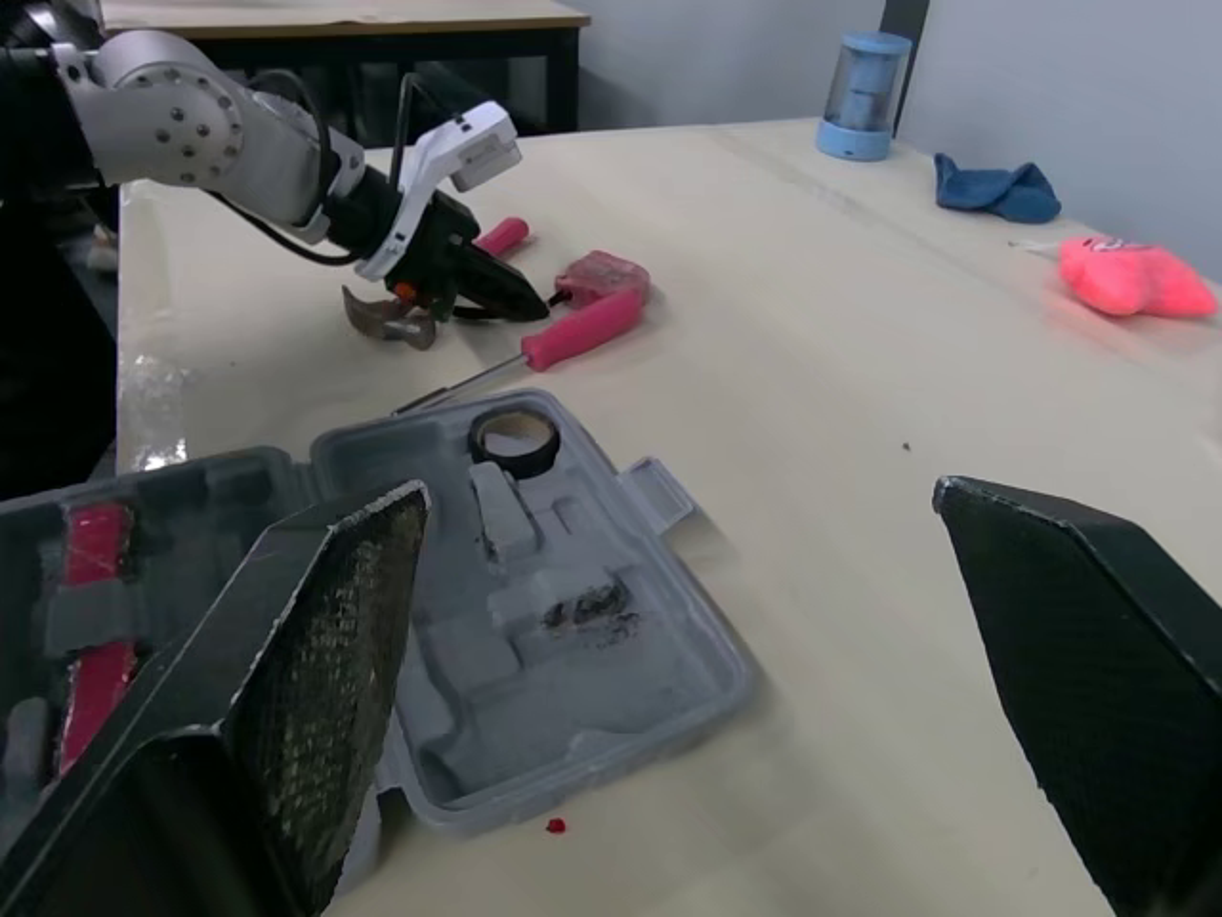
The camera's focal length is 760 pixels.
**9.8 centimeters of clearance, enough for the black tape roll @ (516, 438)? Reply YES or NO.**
YES

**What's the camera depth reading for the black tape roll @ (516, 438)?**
36.8 centimeters

